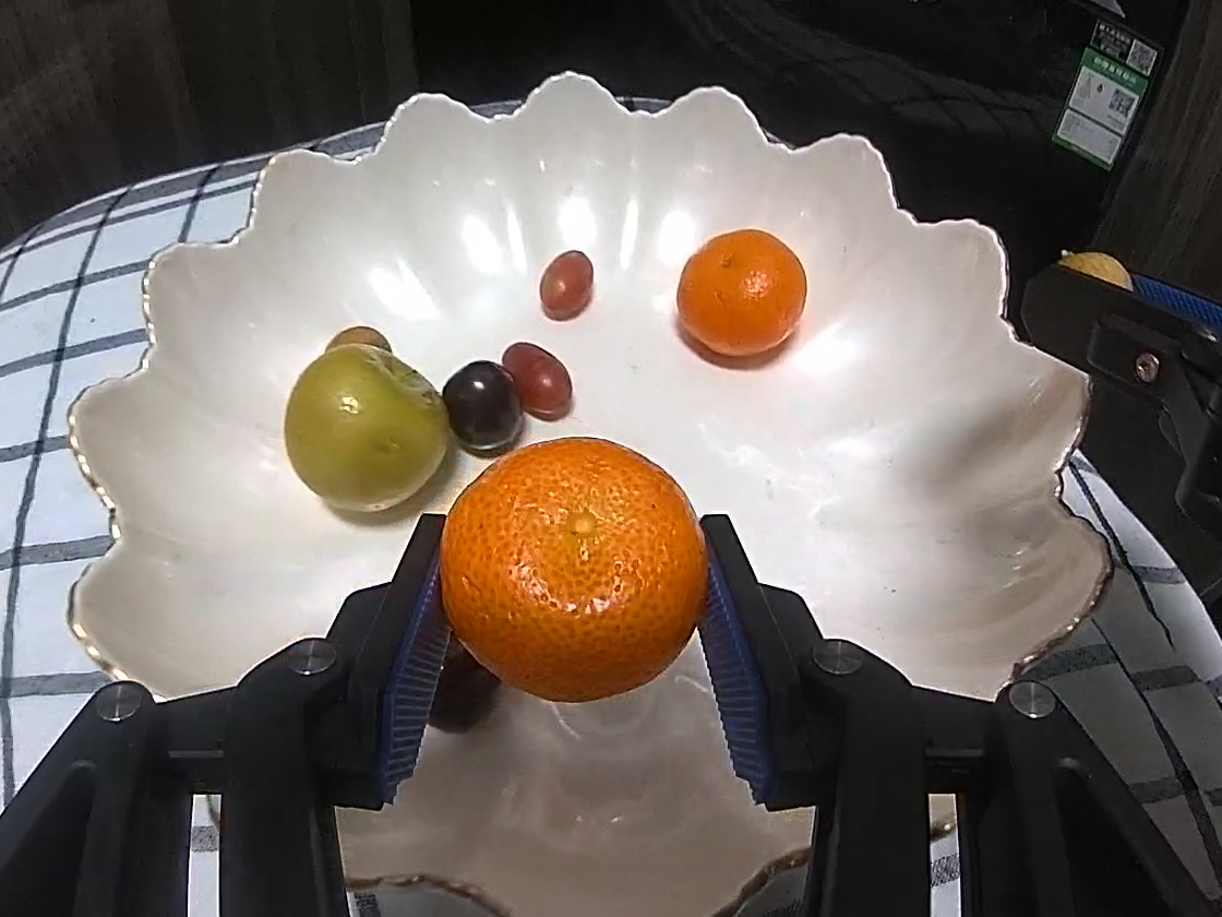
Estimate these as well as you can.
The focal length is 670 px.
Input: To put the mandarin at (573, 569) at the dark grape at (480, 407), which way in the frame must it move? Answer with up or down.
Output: up
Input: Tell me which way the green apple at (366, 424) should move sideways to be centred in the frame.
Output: right
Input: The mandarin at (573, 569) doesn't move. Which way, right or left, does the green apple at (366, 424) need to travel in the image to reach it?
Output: right
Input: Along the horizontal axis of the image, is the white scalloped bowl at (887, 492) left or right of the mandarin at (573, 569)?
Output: right
